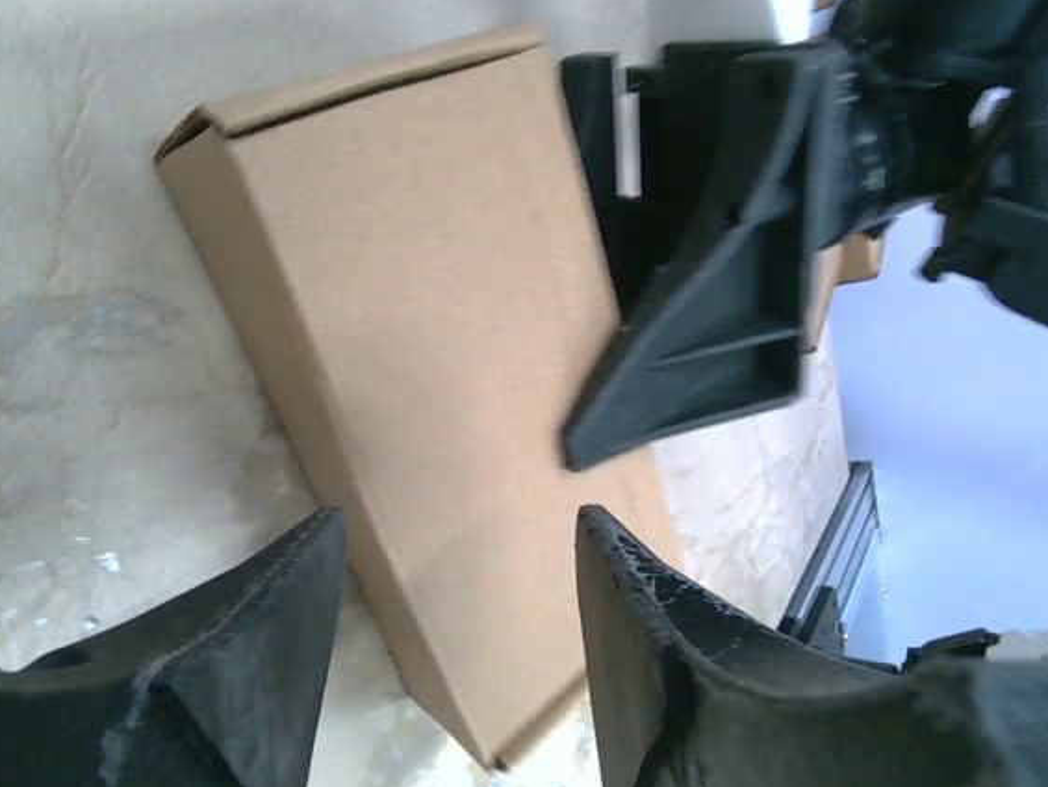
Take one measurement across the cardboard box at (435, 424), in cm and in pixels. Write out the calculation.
Actual size ≈ 19.0 cm
Edge pixels: (345, 71), (518, 749)
Apparent size = √((518 - 345)² + (749 - 71)²) = 700 px
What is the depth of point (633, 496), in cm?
23.4
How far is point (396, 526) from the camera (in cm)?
18.3
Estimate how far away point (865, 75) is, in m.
0.242
